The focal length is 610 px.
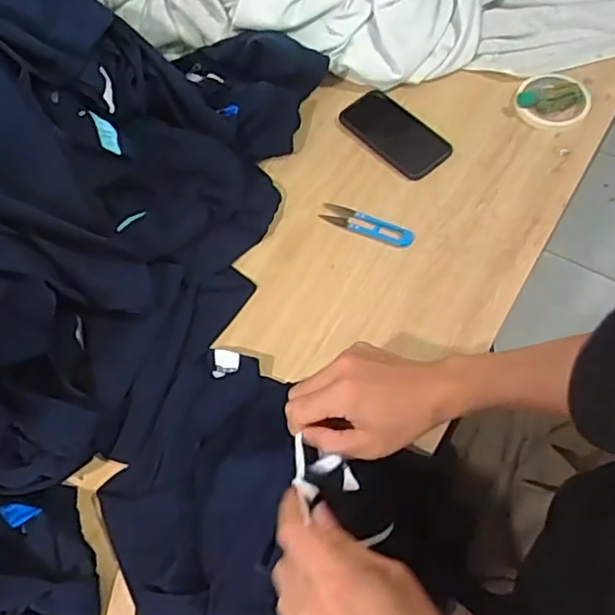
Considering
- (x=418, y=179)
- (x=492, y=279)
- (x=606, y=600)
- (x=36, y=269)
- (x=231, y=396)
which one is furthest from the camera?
(x=418, y=179)

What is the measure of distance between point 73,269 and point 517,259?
49.5 cm

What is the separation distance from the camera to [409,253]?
74.8 centimetres

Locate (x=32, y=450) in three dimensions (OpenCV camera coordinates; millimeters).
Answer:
(-265, 137, 595)

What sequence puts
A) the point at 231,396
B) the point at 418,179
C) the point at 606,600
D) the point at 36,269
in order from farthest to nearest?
the point at 418,179 → the point at 231,396 → the point at 36,269 → the point at 606,600

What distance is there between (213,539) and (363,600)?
0.762 ft

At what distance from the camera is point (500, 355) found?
0.537 metres

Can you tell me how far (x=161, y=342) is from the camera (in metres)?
0.681

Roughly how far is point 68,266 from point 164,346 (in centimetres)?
13.4

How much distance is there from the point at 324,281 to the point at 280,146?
21.4 centimetres

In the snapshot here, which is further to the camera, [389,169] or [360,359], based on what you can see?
[389,169]

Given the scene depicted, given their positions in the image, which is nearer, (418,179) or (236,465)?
(236,465)

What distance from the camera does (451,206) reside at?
0.772 m

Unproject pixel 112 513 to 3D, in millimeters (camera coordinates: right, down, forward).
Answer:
(-195, 206, 620)

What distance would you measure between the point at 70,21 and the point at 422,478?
62.2 cm

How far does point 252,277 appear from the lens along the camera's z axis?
2.435 feet

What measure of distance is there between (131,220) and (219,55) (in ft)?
1.030

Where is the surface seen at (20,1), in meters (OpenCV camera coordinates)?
(-0.301, -0.322, 0.642)

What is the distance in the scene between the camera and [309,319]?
71.5cm

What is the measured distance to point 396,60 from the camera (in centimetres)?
84.5

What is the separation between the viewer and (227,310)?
0.717 metres

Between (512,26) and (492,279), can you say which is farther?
(512,26)

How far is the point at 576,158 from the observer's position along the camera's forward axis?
781mm
